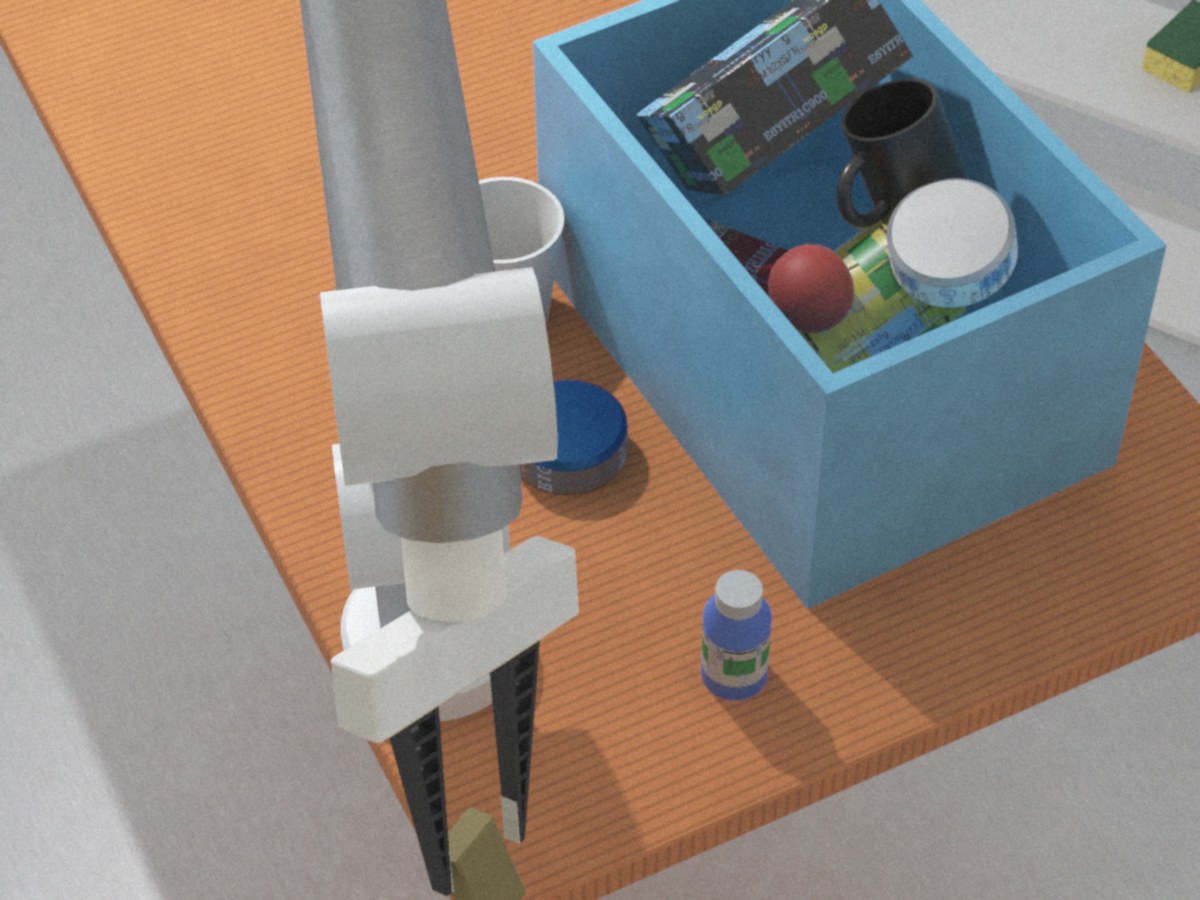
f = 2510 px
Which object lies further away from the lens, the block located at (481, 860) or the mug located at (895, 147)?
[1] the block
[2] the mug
[2] the mug
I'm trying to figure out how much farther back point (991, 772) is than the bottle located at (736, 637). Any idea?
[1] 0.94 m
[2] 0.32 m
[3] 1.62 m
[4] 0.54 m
[1] 0.94 m
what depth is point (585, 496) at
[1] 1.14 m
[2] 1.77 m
[2] 1.77 m
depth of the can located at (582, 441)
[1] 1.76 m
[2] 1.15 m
[1] 1.76 m
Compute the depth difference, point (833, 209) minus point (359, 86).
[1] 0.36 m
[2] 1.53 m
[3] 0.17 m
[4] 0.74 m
[4] 0.74 m
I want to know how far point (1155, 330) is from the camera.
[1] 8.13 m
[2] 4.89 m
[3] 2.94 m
[3] 2.94 m
